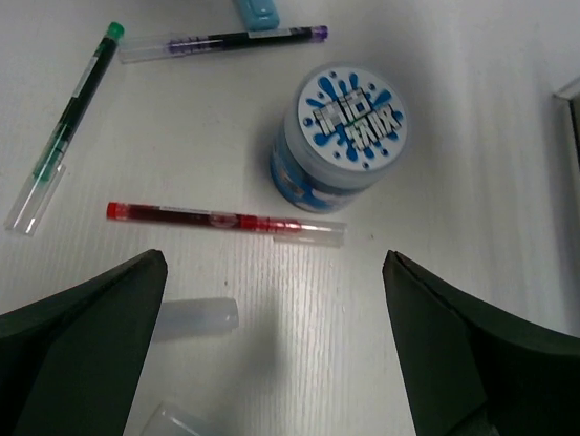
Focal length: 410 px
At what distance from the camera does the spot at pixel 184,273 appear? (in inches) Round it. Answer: Maybe 9 in.
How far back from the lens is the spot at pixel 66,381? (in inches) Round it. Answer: 3 in.
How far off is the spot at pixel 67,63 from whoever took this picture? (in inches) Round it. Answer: The spot at pixel 67,63 sits about 10 in away.
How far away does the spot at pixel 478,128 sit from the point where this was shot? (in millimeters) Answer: Around 307 mm.
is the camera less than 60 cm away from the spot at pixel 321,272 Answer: yes
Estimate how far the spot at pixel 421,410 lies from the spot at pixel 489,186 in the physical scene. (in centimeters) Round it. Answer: approx 23 cm
